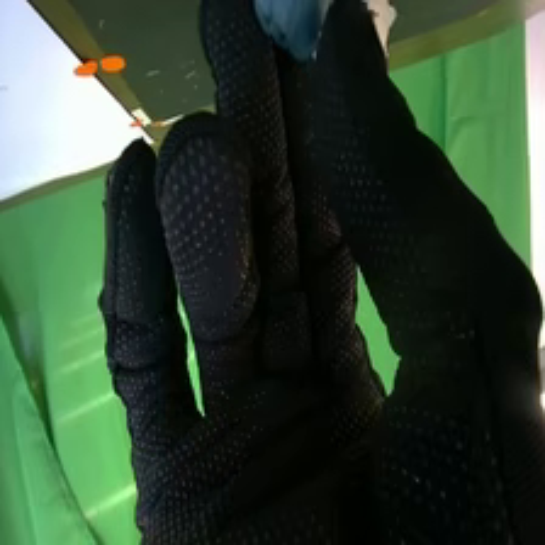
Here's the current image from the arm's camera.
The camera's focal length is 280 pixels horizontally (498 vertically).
Q1. Looking at this photo, is the spot at [453, 122] farther from the camera than the spot at [47, 429]? True or false?
A1. True

Q2. Checking: how far is the spot at [64, 422] from my camera right now? Measure in cm.
A2. Approx. 72.8 centimeters

Q3. Check if the spot at [480, 137] is closer to camera than the spot at [57, 412]. True or false?
A3. False

Q4. Tell me the distance between the camera and the spot at [431, 69]. Measure in cm.
A4. Approx. 84.4 centimeters

Q5. i need the depth for the spot at [37, 341]
Measure in cm.
A5. Approx. 70.3 centimeters

Q6. How long would a straight line from the spot at [480, 137] to the spot at [453, 122] be? Measure in cm.
A6. Approx. 9.9 centimeters

